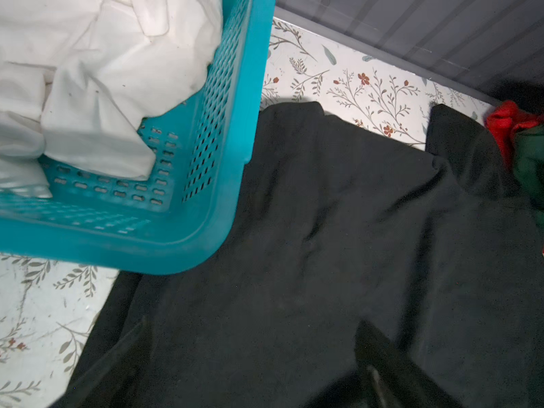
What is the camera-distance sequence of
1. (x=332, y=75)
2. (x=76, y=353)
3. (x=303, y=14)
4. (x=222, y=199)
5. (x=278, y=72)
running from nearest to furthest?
(x=222, y=199)
(x=76, y=353)
(x=278, y=72)
(x=332, y=75)
(x=303, y=14)

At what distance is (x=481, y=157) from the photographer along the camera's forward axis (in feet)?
1.150

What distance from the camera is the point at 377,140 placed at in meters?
0.311

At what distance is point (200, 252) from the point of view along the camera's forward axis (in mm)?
109

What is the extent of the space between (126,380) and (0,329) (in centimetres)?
16.3

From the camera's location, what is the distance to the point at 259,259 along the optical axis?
219mm

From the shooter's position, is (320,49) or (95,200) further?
(320,49)

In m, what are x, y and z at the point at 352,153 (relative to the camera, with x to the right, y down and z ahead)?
(0.096, -0.057, 0.289)

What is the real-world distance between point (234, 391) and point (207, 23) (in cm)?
31.2

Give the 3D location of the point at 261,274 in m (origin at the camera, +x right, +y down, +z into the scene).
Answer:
(-0.011, 0.063, 0.219)

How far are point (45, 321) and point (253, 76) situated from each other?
22.2 centimetres

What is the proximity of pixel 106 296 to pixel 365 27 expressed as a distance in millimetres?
458

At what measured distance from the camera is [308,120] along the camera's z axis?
26.3 centimetres

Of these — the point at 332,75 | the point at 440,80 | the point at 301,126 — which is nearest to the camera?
the point at 301,126

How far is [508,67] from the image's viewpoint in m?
0.416

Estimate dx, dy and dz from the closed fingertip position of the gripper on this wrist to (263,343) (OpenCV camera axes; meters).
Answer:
(0.001, 0.069, 0.116)

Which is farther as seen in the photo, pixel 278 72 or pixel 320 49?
pixel 320 49

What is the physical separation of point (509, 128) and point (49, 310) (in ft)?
2.024

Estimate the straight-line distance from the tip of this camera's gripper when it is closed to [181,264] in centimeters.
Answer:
4.3

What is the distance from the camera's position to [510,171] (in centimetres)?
38.8

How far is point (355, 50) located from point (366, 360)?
36.9cm

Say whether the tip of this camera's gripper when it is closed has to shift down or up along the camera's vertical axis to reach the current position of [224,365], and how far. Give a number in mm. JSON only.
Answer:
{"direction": "down", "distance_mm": 77}

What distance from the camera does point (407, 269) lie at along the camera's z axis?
0.279m

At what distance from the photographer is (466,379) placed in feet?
0.941

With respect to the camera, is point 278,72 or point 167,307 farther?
point 278,72

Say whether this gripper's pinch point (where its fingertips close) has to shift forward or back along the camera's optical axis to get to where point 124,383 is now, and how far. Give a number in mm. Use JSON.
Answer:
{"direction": "back", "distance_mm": 22}

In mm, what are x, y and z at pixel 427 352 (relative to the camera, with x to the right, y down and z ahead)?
(172, 154, 271)
